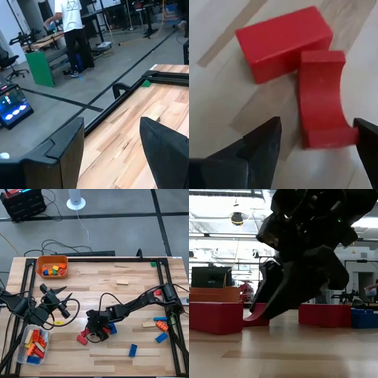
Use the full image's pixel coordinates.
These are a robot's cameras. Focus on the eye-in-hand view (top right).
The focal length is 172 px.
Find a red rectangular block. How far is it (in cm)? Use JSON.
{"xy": [282, 42], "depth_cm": 11.2}
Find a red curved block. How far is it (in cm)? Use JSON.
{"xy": [322, 97], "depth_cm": 12.1}
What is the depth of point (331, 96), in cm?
12.1
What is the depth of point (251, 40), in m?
0.111
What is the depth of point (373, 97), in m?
0.137
